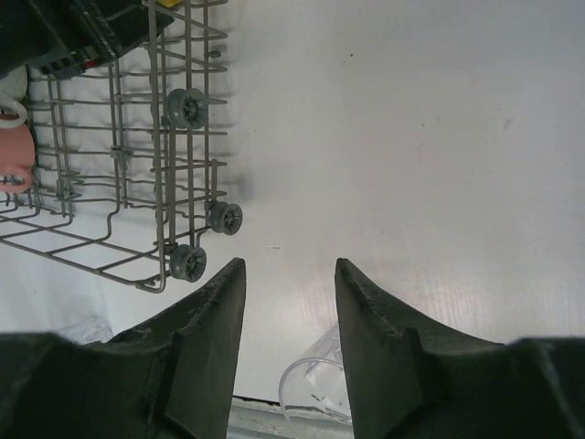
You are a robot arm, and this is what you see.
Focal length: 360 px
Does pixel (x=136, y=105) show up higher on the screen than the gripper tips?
Yes

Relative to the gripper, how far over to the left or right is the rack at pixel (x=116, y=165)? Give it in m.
Left: 0.212 m

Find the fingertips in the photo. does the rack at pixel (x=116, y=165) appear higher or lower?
Higher

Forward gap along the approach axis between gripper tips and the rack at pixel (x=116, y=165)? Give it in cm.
23.9 cm

